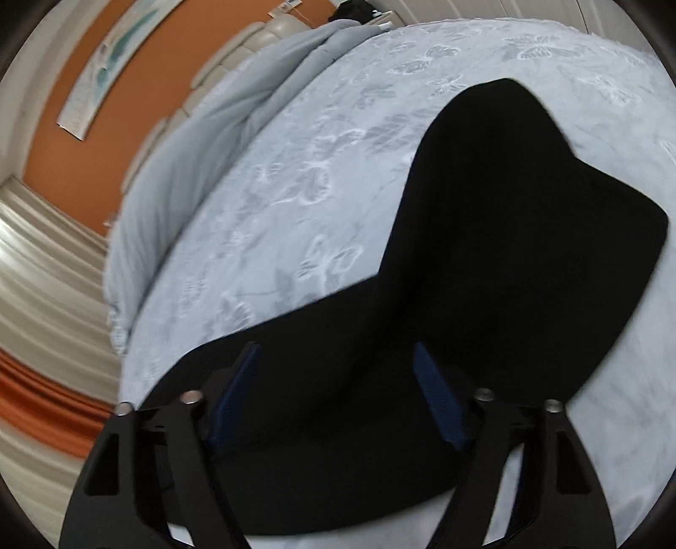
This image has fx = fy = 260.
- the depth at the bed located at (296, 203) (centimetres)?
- The camera is 32.4 cm from the bed located at (296, 203).
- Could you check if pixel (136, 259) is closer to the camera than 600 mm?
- nope
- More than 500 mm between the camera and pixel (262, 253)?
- nope
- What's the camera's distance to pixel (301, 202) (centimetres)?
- I'd say 31.7 cm.
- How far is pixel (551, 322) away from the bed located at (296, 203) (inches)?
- Roughly 11.8 in.
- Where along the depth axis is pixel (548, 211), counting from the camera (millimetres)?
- 111 mm from the camera.
